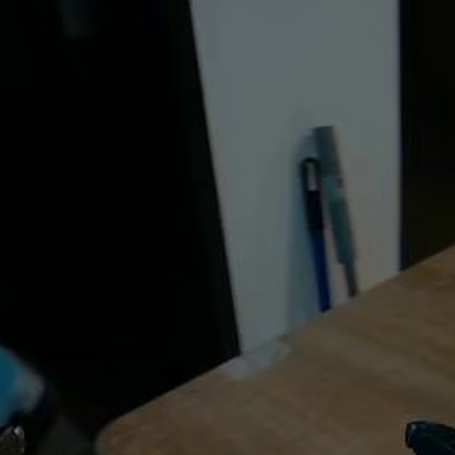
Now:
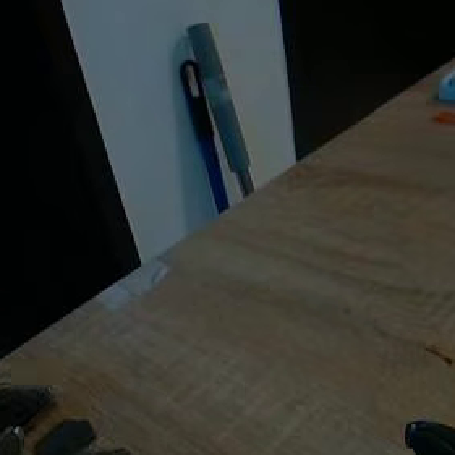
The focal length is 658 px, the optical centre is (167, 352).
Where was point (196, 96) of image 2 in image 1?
[313, 190]
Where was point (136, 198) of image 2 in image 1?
[245, 278]
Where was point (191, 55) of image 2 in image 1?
[314, 154]
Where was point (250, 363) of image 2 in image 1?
[370, 447]
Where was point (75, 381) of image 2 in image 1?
[200, 441]
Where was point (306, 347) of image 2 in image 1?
hidden
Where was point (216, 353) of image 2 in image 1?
[337, 433]
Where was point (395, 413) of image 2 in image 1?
out of view
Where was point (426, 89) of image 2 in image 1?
out of view
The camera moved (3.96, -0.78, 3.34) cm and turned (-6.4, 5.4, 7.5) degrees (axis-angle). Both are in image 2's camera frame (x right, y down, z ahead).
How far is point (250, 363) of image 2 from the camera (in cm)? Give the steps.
In image 1: (370, 447)
Lens distortion: small
Without the rotation = (370, 447) rotated by (6.4, -5.4, -7.5) degrees = (308, 349)
Parallax in x = 308 - 250 = 58 px
Pixels from centre = 308 - 167 = 141 px
Depth = (focal length * move right - pixels from centre * move ahead) / parallax = (658 * 3.96 - 141 * 3.34) / 58 = (2605.68 - 470.94) / 58 = 2134.74 / 58 = 36.8 cm
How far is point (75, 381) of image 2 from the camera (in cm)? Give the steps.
In image 1: (200, 441)
Lens distortion: small
Without the rotation = (200, 441) rotated by (6.4, -5.4, -7.5) degrees = (144, 366)
Parallax in x = 144 - 75 = 69 px
Pixels from centre = 144 - 167 = -23 px
Depth = (focal length * move right - pixels from centre * move ahead) / parallax = (658 * 3.96 - (-23) * 3.34) / 69 = (2605.68 - (-76.82)) / 69 = 2682.5 / 69 = 38.9 cm
